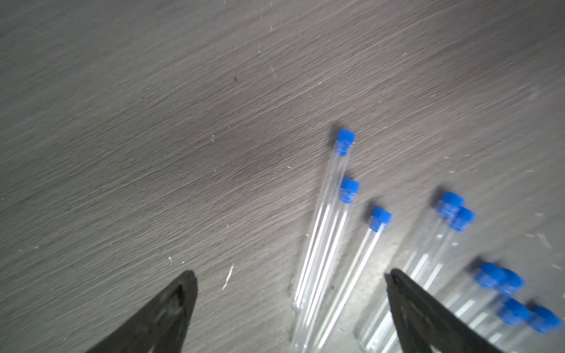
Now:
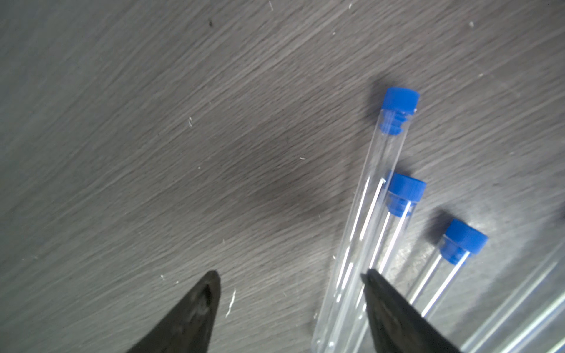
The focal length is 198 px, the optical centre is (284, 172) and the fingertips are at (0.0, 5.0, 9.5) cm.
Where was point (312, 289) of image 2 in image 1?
[291, 260]
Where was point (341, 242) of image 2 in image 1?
[312, 224]
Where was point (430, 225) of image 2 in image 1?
[363, 211]
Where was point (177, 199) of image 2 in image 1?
[194, 193]
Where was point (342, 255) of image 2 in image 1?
[312, 233]
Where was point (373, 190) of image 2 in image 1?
[331, 189]
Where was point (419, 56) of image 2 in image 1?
[355, 114]
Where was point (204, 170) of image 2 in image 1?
[219, 172]
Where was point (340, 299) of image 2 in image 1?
[310, 267]
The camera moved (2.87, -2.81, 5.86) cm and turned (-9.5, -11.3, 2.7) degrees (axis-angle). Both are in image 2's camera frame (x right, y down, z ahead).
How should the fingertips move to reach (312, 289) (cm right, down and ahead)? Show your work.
Match in image 1: (291, 260)
Lens distortion: small
Without the rotation = (291, 260) rotated by (9.5, 11.3, -2.7) degrees = (333, 224)
Disparity in y = 224 - 289 = -65 px
Pixels from centre = 224 - 172 = 52 px
Depth = (focal length * move down - pixels from centre * move ahead) / disparity = (198 * (-2.81) - 52 * 5.86) / (-65) = (-556.38 - 304.72) / (-65) = -861.1 / (-65) = 13.2 cm
Right of the camera ≈ 1.9 cm
Down from the camera ≈ 7.4 cm
From the fingertips = (right, down, depth) - fingertips = (1.9, 7.4, 13.2) - (0.0, 5.0, 9.5) = (1.9, 2.4, 3.7) cm
Is that point where the fingertips would close? no
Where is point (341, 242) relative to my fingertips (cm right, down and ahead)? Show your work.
Match in image 1: (312, 224)
Lens distortion: small
Without the rotation = (312, 224) rotated by (9.5, 11.3, -2.7) degrees = (354, 189)
Disparity in y = 189 - 242 = -53 px
Pixels from centre = 189 - 172 = 17 px
Depth = (focal length * move down - pixels from centre * move ahead) / disparity = (198 * (-2.81) - 17 * 5.86) / (-53) = (-556.38 - 99.62) / (-53) = -656 / (-53) = 12.4 cm
Right of the camera ≈ 3.6 cm
Down from the camera ≈ 4.1 cm
From the fingertips = (right, down, depth) - fingertips = (3.6, 4.1, 12.4) - (0.0, 5.0, 9.5) = (3.6, -0.9, 2.9) cm
Is that point where the fingertips would close? no
